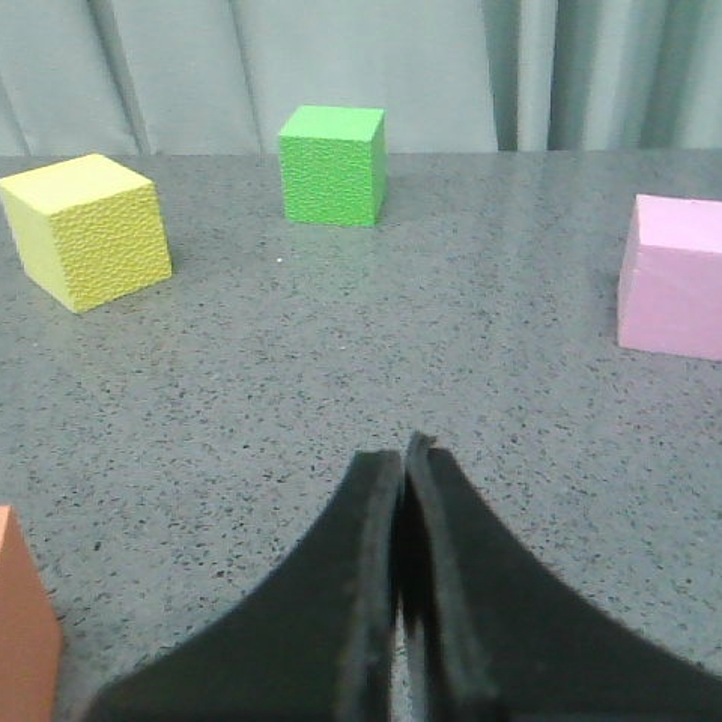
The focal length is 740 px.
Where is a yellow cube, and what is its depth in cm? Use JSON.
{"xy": [84, 218], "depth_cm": 38.4}
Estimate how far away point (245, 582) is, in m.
0.259
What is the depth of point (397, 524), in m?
0.107
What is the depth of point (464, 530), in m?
0.091
